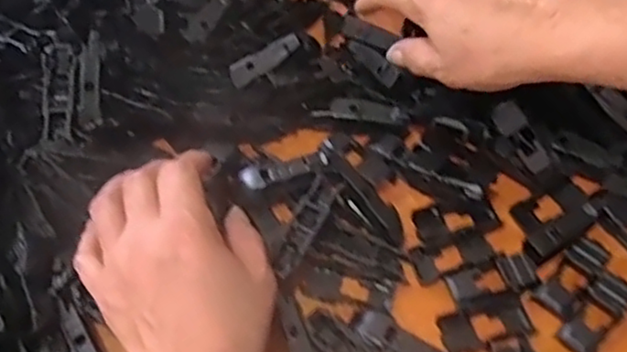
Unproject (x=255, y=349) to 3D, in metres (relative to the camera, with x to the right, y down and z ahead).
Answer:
(-0.028, 0.085, 0.336)

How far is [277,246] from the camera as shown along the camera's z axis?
0.403m

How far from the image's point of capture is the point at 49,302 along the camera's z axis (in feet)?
1.291

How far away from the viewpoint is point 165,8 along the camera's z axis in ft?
1.581

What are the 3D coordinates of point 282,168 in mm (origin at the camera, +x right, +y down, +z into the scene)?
(-20, -5, 431)

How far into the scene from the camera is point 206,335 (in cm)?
33.1

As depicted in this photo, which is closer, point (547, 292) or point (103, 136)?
point (547, 292)

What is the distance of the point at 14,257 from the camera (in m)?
0.395

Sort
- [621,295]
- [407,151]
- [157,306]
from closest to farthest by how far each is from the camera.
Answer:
[157,306] → [621,295] → [407,151]

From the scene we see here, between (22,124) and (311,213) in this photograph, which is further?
(22,124)

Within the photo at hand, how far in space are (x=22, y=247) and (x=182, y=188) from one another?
11.1 centimetres

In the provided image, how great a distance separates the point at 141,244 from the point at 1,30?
227 millimetres

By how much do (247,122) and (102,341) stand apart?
0.166m

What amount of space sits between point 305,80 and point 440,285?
0.163 meters

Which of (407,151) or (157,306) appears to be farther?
(407,151)

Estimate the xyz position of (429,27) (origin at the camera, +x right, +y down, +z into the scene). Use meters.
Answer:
(0.068, -0.087, 0.397)

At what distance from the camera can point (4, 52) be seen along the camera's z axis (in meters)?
0.470

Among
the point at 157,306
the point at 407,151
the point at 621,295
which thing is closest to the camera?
the point at 157,306

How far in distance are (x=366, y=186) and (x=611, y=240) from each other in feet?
0.510

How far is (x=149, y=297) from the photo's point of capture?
1.125ft

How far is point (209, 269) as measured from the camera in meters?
0.340

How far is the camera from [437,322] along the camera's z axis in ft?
1.283

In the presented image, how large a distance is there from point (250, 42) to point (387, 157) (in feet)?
0.424
